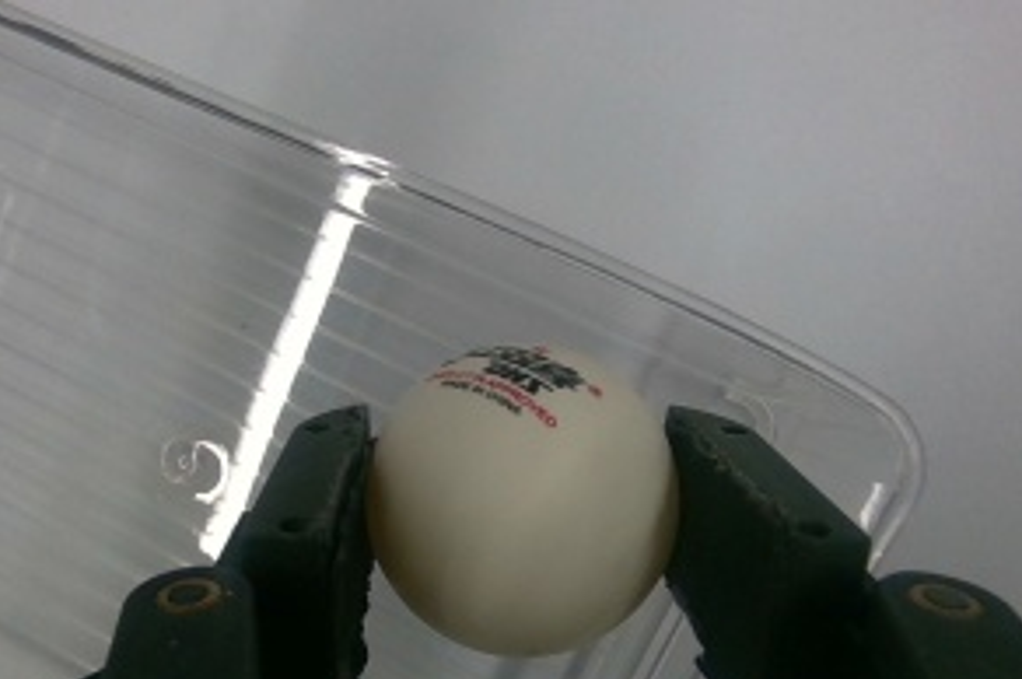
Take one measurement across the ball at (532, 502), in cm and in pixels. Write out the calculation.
Physical span ≈ 3.2 cm
Edge pixels: (376, 502), (673, 502)
Span in pixels = 673 - 376 = 297 px
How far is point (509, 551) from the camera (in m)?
0.07
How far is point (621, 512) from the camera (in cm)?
7.5
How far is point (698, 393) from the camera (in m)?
0.18
